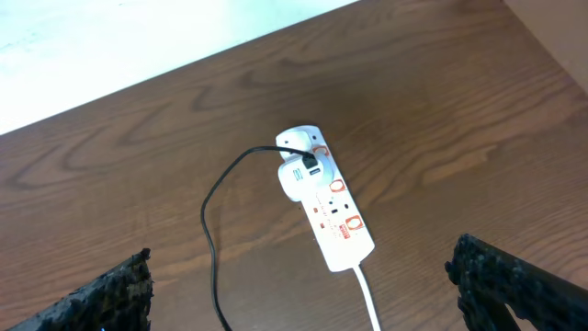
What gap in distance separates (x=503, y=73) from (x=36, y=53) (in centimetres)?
71.8

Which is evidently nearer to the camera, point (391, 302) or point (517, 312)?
point (517, 312)

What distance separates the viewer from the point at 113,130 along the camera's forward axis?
0.506m

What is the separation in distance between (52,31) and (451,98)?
23.40 inches

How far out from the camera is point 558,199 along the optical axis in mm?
405

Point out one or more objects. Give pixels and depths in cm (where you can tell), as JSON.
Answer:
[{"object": "white plug", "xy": [296, 179], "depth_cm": 38.3}, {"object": "cable", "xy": [206, 230]}, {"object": "socket", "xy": [335, 216], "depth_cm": 39.7}]

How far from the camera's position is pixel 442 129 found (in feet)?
1.505

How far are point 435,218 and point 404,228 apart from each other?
46 millimetres

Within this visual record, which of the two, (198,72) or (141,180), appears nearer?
(141,180)

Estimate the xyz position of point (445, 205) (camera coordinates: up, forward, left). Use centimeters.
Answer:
(-5.8, 41.7, -21.6)

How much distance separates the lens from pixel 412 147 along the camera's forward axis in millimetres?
452

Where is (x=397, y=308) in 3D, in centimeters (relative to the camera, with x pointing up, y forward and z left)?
(-18.3, 37.5, -13.4)

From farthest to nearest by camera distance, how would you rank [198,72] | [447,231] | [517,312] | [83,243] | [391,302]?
[198,72] → [83,243] → [447,231] → [391,302] → [517,312]

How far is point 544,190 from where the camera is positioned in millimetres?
411

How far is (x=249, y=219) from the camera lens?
0.430 metres

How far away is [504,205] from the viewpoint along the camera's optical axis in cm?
40.9

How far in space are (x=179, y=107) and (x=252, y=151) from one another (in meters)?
0.158

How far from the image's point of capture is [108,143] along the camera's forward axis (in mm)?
498
